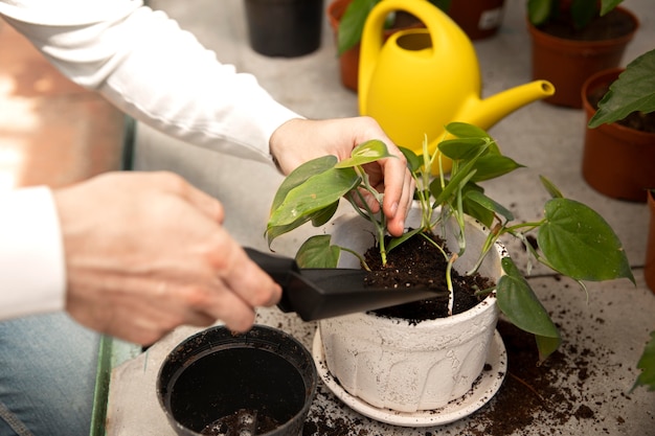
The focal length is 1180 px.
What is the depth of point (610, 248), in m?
1.009
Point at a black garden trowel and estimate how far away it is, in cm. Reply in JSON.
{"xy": [332, 290], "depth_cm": 92.6}
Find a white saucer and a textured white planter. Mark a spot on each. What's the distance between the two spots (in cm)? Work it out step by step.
White saucer: at (423, 416), depth ≈ 107.0 cm
Textured white planter: at (409, 347), depth ≈ 100.9 cm
Offset in the image plane ≈ 7.1 cm
Depth offset = 107.0 − 100.9 = 6.1 cm
Straight-line distance = √(offset in the image plane² + depth offset²) = √(7.1² + 6.1²) = 9.4 cm
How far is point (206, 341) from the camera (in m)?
1.029
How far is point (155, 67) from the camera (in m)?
1.204
